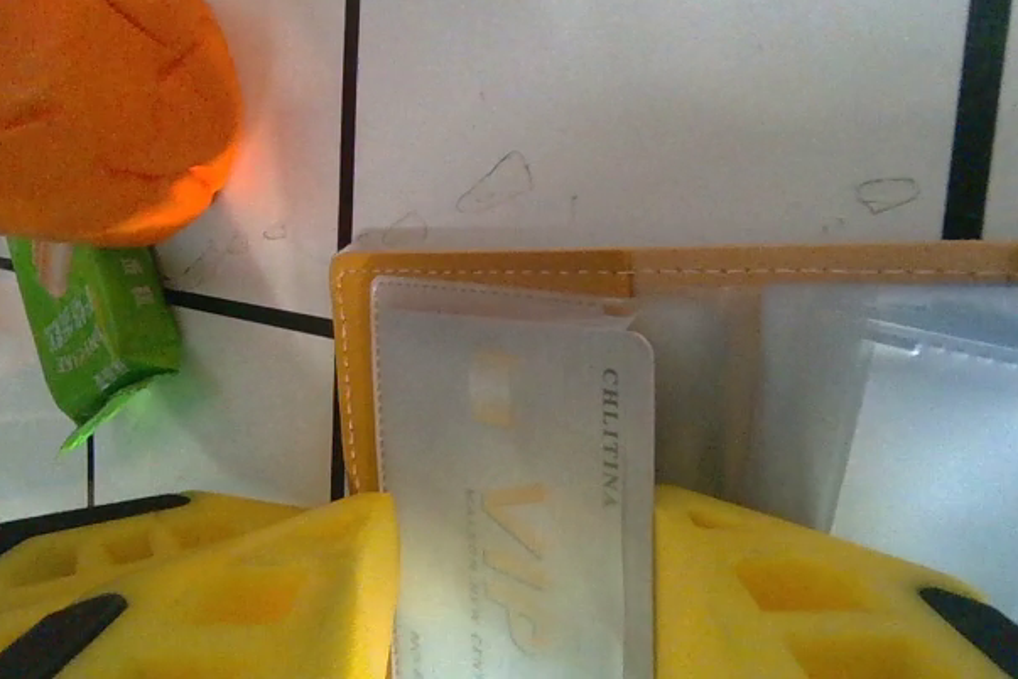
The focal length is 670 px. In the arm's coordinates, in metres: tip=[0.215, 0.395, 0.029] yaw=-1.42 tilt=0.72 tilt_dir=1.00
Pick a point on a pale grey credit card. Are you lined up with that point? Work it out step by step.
Pale grey credit card: pixel (515, 477)
Spot straight below the gripper: (521, 521)
Offset right in the image ≈ 0.000 m
Offset up in the image ≈ 0.006 m
Image right, in the arm's axes = (cos(yaw), sin(yaw)) = (cos(-1.42), sin(-1.42)) = (0.150, -0.989)
Image up, in the arm's axes = (-sin(yaw), cos(yaw)) = (0.989, 0.150)
Move = offset right · image right + offset up · image up = 0.000 · (0.150, -0.989) + 0.006 · (0.989, 0.150) = (0.006, 0.001) m
Goal = tip + move = (0.215, 0.395) + (0.006, 0.001) = (0.221, 0.396) m
Length of the move = √(0.006² + 0.001²) = 0.006 m
Lined up (within 0.02 m)? 0.006 < 0.02, so yes
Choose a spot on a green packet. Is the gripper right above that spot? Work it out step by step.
Green packet: pixel (93, 333)
Spot straight below the gripper: (521, 521)
Offset right in the image ≈ -0.114 m
Offset up in the image ≈ 0.023 m
Image right, in the arm's axes = (cos(yaw), sin(yaw)) = (cos(-1.42), sin(-1.42)) = (0.150, -0.989)
Image up, in the arm's axes = (-sin(yaw), cos(yaw)) = (0.989, 0.150)
Move = offset right · image right + offset up · image up = -0.114 · (0.150, -0.989) + 0.023 · (0.989, 0.150) = (0.006, 0.116) m
Goal = tip + move = (0.215, 0.395) + (0.006, 0.116) = (0.221, 0.511) m
Length of the move = √(0.006² + 0.116²) = 0.116 m
Lined up (within 0.02 m)? 0.116 ≥ 0.02, so no
